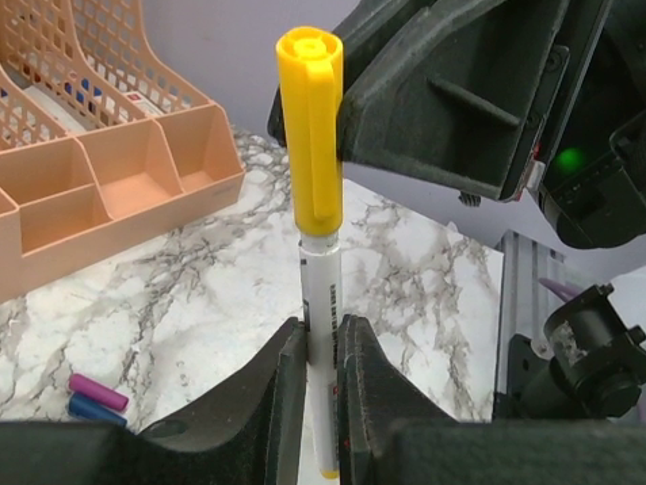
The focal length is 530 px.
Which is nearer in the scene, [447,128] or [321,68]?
[321,68]

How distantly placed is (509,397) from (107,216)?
0.407 metres

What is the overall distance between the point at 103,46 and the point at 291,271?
0.357 meters

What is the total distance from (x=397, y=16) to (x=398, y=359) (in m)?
0.414

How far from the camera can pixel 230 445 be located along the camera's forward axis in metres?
0.061

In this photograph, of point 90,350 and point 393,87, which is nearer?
point 393,87

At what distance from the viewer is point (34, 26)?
1.892ft

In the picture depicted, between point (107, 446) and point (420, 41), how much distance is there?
0.108m

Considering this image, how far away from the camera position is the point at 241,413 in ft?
0.263

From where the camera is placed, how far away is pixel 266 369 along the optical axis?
102 millimetres

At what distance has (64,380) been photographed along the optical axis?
387 millimetres

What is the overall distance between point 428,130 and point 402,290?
0.458 metres

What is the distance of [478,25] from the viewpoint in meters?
0.145

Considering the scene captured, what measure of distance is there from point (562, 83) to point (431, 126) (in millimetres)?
64

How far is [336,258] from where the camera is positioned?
128 millimetres

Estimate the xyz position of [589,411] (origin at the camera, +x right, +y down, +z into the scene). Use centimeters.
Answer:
(22.3, 14.1, 42.6)

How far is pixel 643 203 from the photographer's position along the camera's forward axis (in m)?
0.263

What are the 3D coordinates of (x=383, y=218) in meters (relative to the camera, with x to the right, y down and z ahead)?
(0.078, -0.030, 0.674)

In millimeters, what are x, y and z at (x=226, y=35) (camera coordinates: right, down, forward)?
(-123, -266, 699)

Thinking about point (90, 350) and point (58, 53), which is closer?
point (90, 350)

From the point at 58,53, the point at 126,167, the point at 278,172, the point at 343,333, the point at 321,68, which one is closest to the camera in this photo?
the point at 321,68

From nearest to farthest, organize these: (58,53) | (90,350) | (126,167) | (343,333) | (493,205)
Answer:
1. (343,333)
2. (90,350)
3. (126,167)
4. (58,53)
5. (493,205)

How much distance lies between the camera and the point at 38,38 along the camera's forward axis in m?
0.577
